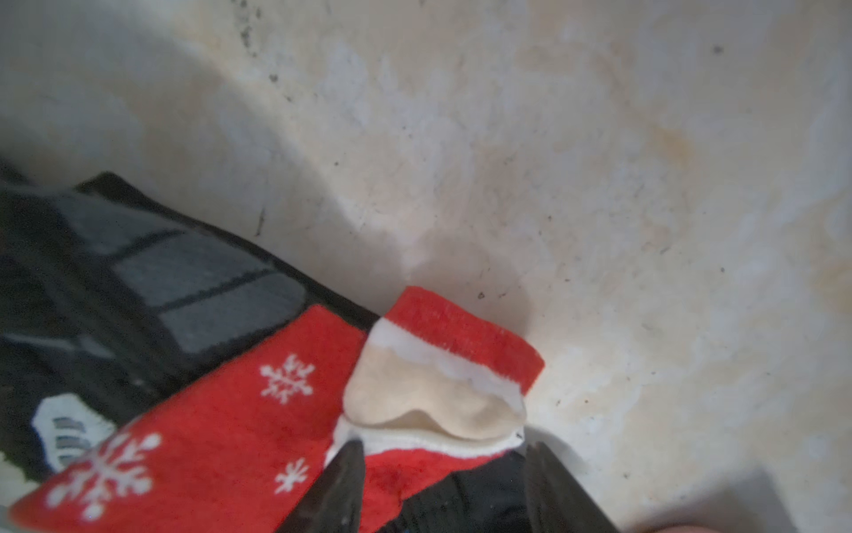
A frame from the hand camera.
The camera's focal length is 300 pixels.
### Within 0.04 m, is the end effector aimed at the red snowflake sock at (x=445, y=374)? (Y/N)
Y

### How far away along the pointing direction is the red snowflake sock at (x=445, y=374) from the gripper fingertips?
about 8 mm

